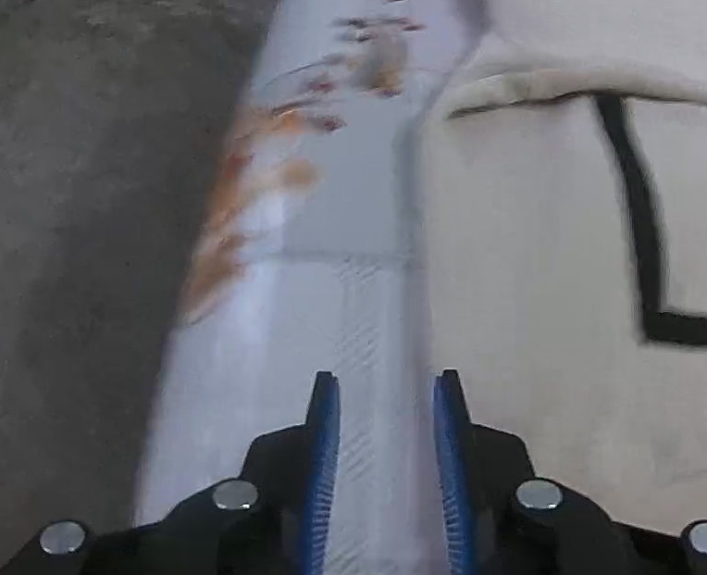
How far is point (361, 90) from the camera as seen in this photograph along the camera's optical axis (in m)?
0.224

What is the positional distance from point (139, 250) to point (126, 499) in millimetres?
313

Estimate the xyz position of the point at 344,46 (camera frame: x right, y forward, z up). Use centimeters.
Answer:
(-0.5, 23.6, 10.6)

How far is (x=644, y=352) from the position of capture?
0.594 ft

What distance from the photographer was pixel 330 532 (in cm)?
15.1

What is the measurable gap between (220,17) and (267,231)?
2.845 ft

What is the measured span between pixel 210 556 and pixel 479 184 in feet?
0.526

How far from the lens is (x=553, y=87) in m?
0.216

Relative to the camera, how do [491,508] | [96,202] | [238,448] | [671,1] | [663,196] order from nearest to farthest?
[491,508], [238,448], [663,196], [671,1], [96,202]

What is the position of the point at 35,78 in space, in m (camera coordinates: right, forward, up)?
(-0.537, 0.799, 0.337)

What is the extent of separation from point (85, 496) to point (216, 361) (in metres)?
0.514

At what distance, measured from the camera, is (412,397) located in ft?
0.560

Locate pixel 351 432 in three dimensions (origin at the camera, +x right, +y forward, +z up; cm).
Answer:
(-0.1, 16.4, -4.3)

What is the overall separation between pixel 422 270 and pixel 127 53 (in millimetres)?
859

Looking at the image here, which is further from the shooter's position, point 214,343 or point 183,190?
point 183,190

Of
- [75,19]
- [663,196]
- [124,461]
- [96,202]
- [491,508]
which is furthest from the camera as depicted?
[75,19]

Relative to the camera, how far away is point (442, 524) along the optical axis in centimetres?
15.5

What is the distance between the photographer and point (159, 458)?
6.84 inches

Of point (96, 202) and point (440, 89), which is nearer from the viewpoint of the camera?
point (440, 89)

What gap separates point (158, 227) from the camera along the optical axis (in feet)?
2.364

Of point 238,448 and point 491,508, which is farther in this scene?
point 238,448

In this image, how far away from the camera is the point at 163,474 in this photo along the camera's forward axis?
16.9cm

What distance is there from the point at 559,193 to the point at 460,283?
52 mm
